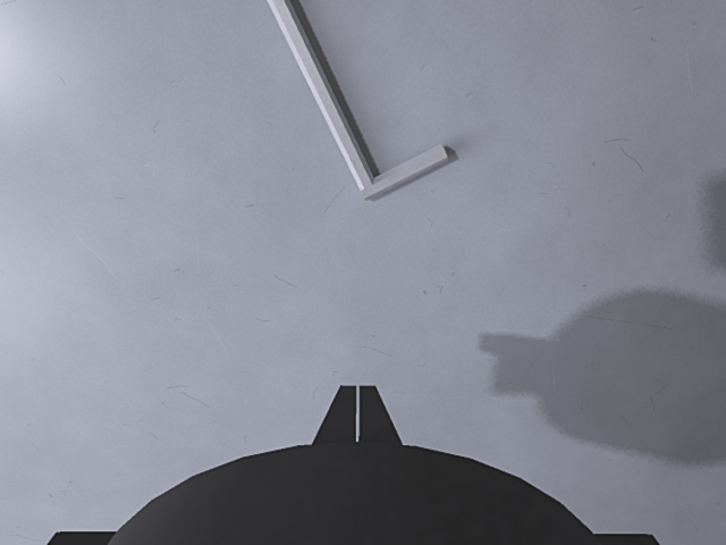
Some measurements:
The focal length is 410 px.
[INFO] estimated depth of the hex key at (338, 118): 0.136 m
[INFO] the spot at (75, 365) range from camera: 0.169 m
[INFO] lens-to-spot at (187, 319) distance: 0.164 m
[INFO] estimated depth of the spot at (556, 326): 0.172 m
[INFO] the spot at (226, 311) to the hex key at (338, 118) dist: 0.087 m
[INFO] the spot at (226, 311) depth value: 0.164 m
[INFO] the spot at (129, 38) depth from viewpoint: 0.130 m
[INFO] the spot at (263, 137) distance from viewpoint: 0.142 m
